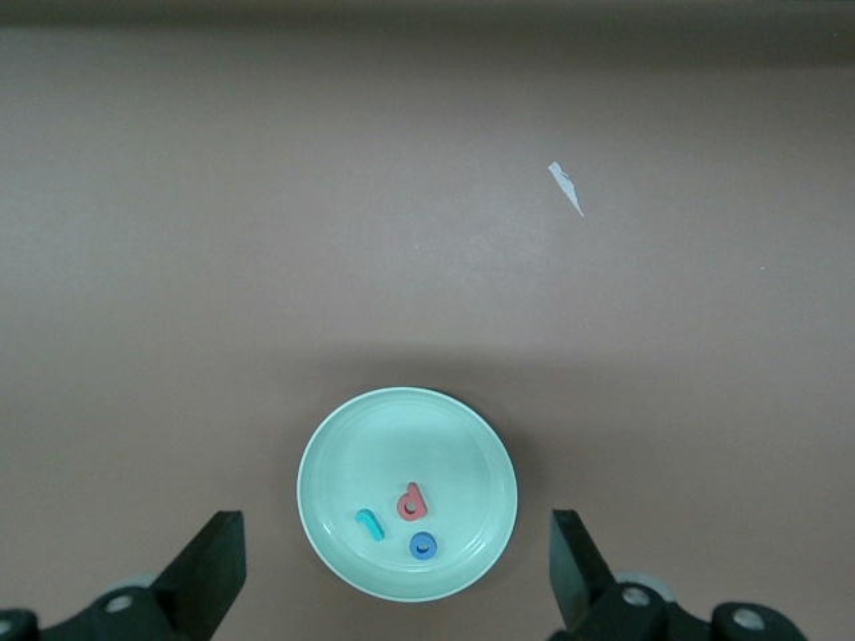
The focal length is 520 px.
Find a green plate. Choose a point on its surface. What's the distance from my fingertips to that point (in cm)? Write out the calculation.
Where the fingertips would meet: pixel (399, 521), depth ≈ 16.4 cm
Green plate: pixel (396, 437), depth ≈ 47.8 cm
Forward = object depth - fingertip depth = 47.8 - 16.4 = 31.4 cm
Right of the fingertips ≈ -2.2 cm
Down from the fingertips ≈ 4.1 cm
Distance = √(forward² + right² + down²) = √(31.4² + (-2.2)² + 4.1²) = 31.7 cm
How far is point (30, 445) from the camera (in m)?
0.514
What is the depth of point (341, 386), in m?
0.484
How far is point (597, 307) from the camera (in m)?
0.460
